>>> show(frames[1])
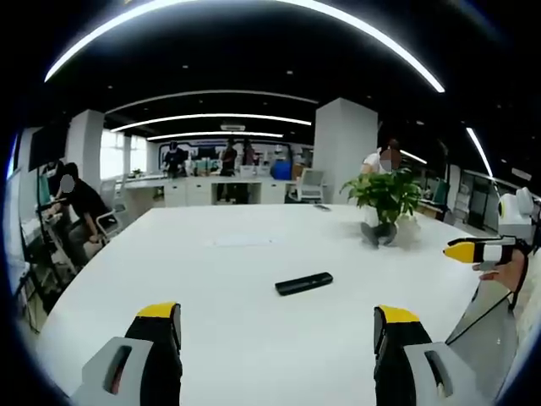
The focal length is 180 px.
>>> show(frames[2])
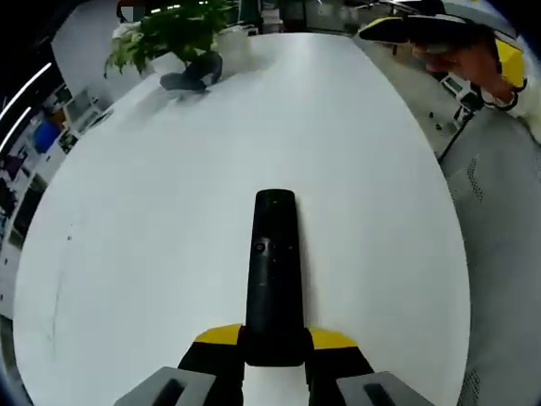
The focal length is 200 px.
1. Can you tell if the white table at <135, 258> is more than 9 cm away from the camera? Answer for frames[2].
Yes
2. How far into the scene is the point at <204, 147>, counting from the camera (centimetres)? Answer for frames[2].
27.3
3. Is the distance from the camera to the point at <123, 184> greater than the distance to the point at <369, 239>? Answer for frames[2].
Yes
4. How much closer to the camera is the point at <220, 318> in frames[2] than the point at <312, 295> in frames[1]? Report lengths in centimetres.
22.7
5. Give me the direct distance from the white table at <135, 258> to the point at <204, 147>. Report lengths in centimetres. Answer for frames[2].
17.6
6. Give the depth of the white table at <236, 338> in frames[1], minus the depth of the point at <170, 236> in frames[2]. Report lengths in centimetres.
5.1
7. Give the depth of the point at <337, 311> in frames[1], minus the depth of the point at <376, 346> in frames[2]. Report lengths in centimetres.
20.5
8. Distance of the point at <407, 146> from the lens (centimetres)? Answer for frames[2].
23.5
